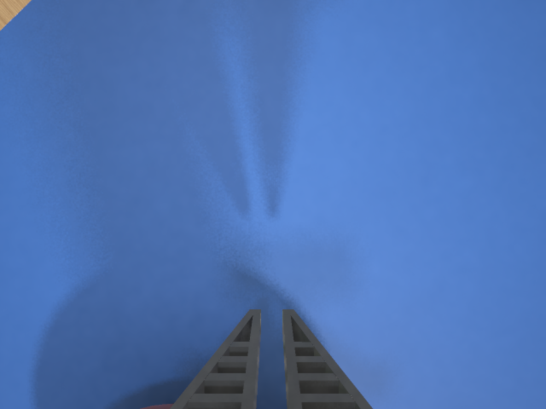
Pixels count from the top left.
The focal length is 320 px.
From the spot at x=352, y=43, how far is the spot at x=391, y=77 in metres?
0.026 m
Looking at this photo, what's the depth of the spot at x=391, y=77 in metres?
0.164 m
how far away is the spot at x=91, y=46 from the spot at x=164, y=168
Measure in metres.
0.073 m
Depth of the spot at x=164, y=168 from the viewer in metres?
0.173 m
How far from the camera would you say the spot at x=408, y=168 is in metres?
0.169 m
From the camera, how far is the spot at x=352, y=43 in metres?
0.163 m
